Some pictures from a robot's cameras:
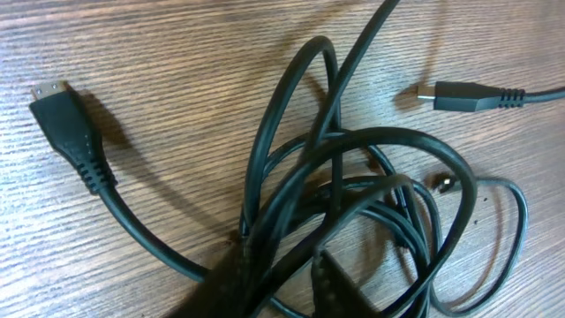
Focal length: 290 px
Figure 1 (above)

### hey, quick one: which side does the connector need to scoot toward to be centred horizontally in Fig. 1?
Right

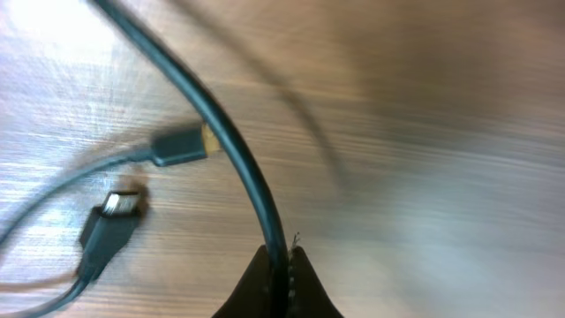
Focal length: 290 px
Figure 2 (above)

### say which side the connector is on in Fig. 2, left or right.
Left

